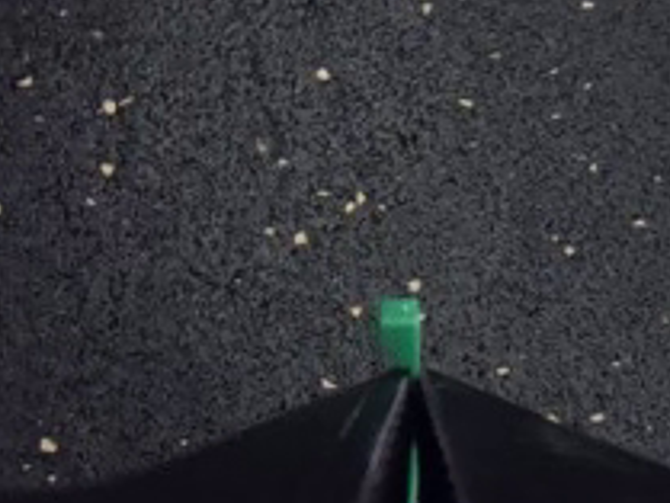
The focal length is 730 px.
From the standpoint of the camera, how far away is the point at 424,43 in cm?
26.4

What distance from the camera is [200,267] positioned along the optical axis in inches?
9.50

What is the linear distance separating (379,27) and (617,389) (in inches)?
6.50

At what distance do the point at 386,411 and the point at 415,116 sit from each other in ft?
0.62

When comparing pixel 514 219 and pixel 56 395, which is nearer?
pixel 56 395

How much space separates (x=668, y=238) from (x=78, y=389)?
9.04 inches

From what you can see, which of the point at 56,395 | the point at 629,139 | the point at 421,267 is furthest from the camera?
the point at 629,139

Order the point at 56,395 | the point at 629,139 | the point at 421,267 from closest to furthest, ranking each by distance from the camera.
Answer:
the point at 56,395 → the point at 421,267 → the point at 629,139

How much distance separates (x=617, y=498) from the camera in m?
0.05

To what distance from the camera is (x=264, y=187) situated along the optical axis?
24.8 cm

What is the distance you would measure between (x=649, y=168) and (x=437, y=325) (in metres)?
0.11

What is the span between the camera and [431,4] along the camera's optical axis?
0.27m

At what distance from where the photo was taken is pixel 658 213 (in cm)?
27.4

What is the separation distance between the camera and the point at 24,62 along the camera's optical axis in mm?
238

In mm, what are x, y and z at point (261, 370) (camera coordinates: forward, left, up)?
(241, 25, -40)

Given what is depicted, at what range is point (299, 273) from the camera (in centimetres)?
24.7

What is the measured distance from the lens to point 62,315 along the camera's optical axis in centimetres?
23.2

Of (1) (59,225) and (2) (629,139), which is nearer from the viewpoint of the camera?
(1) (59,225)

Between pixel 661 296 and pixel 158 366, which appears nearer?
pixel 158 366

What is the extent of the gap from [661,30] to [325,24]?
0.491 feet

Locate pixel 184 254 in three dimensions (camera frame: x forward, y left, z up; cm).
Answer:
(24.1, 5.0, -0.1)

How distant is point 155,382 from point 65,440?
0.04m

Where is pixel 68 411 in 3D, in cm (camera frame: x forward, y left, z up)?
(22.8, 8.9, -5.4)
